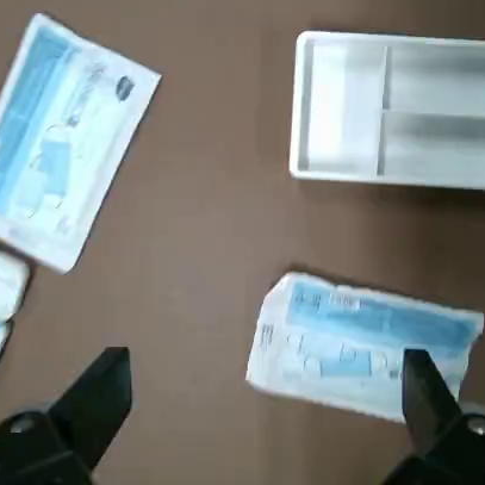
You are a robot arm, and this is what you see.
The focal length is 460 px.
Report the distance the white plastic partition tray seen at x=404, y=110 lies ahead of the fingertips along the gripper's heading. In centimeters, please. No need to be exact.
Approximately 35cm
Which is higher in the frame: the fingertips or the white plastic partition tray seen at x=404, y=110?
The white plastic partition tray seen at x=404, y=110
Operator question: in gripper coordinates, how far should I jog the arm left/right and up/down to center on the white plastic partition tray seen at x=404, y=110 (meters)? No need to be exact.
0.12m to the right / 0.11m up
